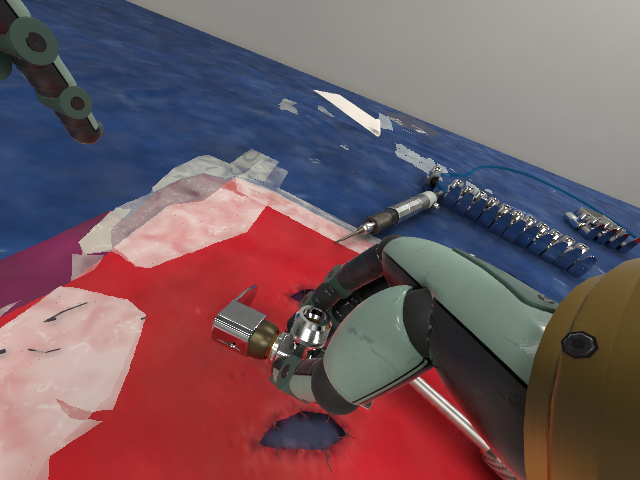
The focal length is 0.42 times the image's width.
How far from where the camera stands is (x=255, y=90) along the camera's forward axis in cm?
66.4

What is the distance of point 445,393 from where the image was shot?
0.214 meters

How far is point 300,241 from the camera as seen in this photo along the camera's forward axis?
0.964 feet

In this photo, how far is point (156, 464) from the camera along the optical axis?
13.5 cm

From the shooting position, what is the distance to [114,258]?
0.211 m

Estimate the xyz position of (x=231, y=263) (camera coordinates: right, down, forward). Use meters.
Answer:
(-0.076, 0.020, 0.242)

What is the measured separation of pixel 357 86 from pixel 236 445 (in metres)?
1.150

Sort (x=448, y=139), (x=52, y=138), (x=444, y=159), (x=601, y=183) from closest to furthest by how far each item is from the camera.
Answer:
(x=52, y=138) < (x=444, y=159) < (x=448, y=139) < (x=601, y=183)

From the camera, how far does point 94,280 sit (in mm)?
193

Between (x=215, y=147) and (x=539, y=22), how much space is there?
1.113 m

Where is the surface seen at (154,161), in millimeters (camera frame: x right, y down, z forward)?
(-192, -91, 326)

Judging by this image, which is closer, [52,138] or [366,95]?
[52,138]

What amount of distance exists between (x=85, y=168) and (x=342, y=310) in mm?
297

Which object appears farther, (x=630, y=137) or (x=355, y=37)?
(x=630, y=137)

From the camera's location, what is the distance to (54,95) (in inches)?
4.01

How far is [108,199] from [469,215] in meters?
0.509

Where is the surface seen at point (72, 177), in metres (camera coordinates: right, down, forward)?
(-0.234, -0.059, 0.266)

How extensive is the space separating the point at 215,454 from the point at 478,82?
49.05 inches

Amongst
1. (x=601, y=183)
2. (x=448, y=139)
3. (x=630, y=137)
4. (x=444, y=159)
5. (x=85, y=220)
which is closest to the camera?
(x=85, y=220)

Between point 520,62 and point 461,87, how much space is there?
7.28 inches

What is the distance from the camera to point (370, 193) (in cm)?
44.7

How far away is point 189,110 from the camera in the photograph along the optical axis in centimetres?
46.2

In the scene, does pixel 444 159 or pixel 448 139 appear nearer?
pixel 444 159
